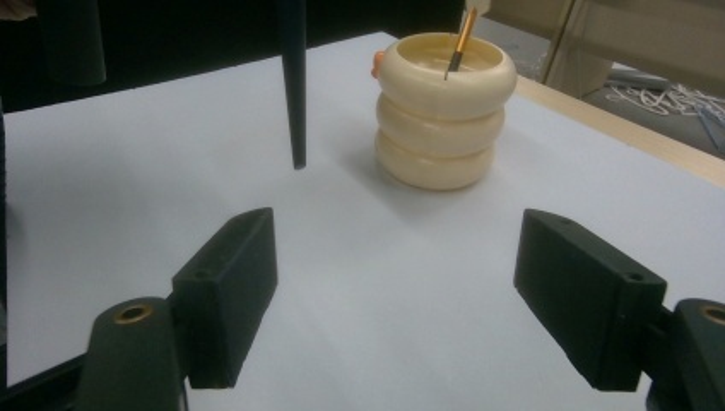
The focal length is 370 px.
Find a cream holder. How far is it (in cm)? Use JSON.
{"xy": [442, 115], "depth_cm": 25.4}
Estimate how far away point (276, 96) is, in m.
0.419
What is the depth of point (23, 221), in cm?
27.2
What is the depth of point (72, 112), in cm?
38.4
